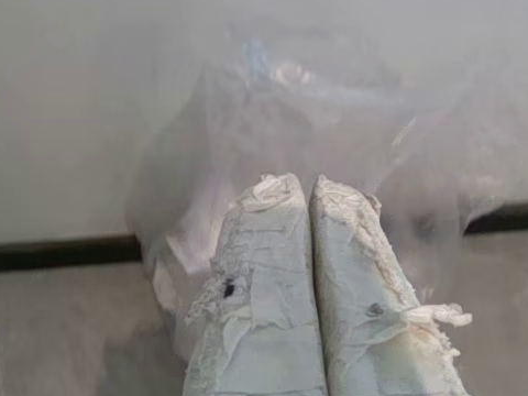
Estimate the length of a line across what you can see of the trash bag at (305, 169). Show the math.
Real span ≈ 40.3 cm
Edges: (126, 213), (513, 120)
Span in pixels = √((513 − 126)² + (213 − 120)²) = 398 px
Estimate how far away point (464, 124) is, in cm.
69.1
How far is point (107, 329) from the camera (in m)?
0.79
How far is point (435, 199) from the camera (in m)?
0.79
